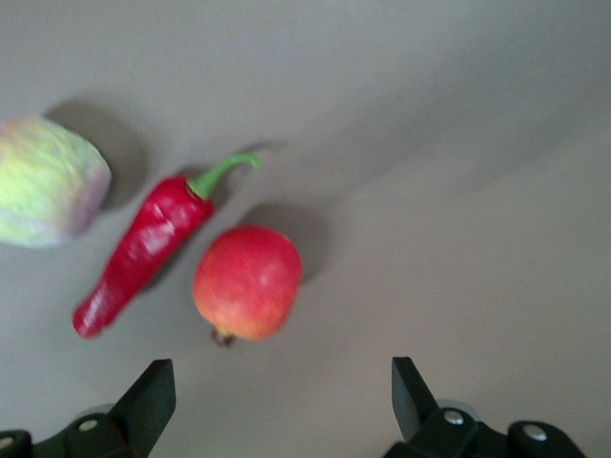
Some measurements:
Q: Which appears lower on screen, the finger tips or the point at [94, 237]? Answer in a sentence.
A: In the camera image, the finger tips appear lower than the point at [94, 237].
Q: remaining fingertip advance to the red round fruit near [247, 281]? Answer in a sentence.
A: Ignoring sideways offset, the red round fruit near [247, 281] is ahead of the fingertips along the approach axis by 0.072 m.
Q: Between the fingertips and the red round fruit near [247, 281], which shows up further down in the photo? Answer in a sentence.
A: The fingertips are further down in the photo.
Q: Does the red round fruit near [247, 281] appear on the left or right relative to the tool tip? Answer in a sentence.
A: The side of the gripper that the red round fruit near [247, 281] is on is the left.
